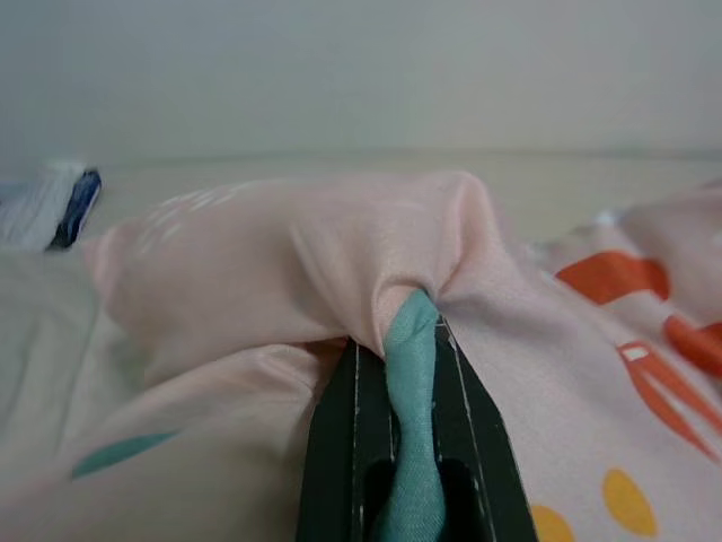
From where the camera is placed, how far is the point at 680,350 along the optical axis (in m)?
0.197

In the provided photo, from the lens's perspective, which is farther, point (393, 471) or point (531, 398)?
point (531, 398)

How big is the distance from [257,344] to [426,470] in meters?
0.054

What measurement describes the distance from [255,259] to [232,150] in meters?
0.787

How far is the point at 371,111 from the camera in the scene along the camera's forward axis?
2.715 ft

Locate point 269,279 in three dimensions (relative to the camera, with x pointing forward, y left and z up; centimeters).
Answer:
(11.3, 2.3, -0.2)

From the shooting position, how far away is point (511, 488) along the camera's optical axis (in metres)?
0.063

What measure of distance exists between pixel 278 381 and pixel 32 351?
589 millimetres

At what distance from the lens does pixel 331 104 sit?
813mm

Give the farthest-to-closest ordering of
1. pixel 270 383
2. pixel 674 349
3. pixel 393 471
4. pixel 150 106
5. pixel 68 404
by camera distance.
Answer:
pixel 150 106
pixel 68 404
pixel 674 349
pixel 270 383
pixel 393 471

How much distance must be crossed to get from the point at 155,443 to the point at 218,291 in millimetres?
42

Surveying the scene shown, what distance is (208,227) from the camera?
0.476ft

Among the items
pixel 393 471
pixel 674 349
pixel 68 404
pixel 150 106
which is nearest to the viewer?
pixel 393 471

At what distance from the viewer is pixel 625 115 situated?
89.1cm

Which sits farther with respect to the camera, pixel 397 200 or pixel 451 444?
pixel 397 200

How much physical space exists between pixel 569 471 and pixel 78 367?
22.29 inches

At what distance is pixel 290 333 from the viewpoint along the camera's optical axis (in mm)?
103

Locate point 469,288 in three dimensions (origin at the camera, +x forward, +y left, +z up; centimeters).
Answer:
(11.2, -2.6, -0.5)

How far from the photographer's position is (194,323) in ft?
0.416

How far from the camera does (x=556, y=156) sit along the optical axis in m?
0.931

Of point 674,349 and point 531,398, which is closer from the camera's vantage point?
point 531,398

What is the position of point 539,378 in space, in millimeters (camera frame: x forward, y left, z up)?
(115, -44, -27)
